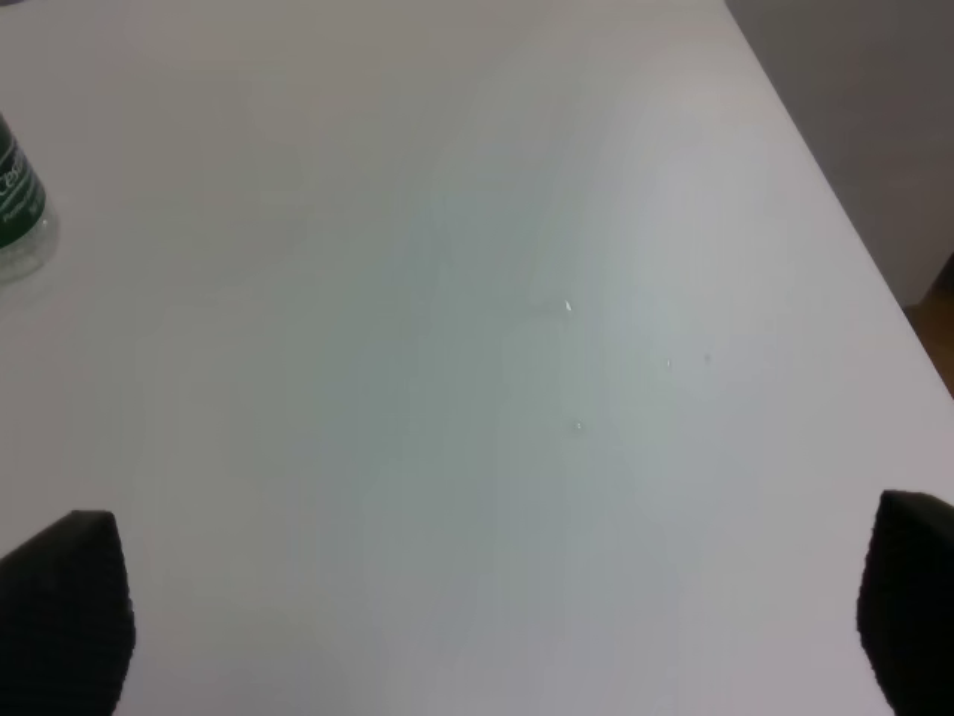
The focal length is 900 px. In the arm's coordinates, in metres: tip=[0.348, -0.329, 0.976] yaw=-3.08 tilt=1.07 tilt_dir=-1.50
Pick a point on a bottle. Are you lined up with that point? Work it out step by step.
Bottle: at (27, 217)
Spot straight below the gripper: below the image
Error right in the image: about -0.229 m
Error up in the image: about 0.290 m
Image right, in the arm's axes = (cos(yaw), sin(yaw)) = (cos(-3.08), sin(-3.08)) = (-0.998, -0.062)
Image up, in the arm's axes = (-sin(yaw), cos(yaw)) = (0.062, -0.998)
Move = error right * image right + error up * image up = -0.229 * (-0.998, -0.062) + 0.290 * (0.062, -0.998) = (0.247, -0.275) m
Target = tip + move = (0.348, -0.329) + (0.247, -0.275) = (0.595, -0.604) m
Length of the move = sqrt(0.247^2 + (-0.275)^2) = 0.370 m
Lined up (within 0.02 m)? 0.370 >= 0.02, so no
